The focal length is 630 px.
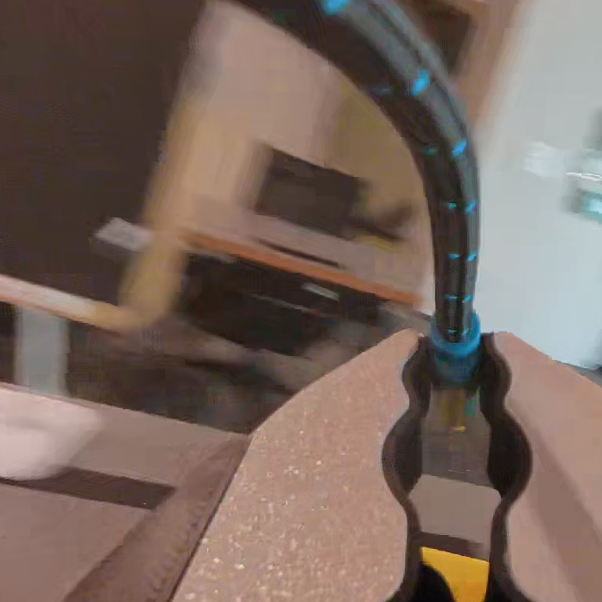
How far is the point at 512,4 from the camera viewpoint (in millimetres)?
4746

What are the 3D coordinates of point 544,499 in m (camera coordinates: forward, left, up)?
(0.077, -0.033, -0.027)

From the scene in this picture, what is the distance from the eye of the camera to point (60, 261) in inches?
24.28

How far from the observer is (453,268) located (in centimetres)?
9.4

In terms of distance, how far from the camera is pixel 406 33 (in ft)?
0.209

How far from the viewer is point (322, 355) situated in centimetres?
354.7

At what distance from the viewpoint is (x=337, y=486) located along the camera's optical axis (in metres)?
0.086

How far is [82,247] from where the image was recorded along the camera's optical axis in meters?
0.617

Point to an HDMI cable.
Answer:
(459, 233)

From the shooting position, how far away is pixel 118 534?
563 millimetres
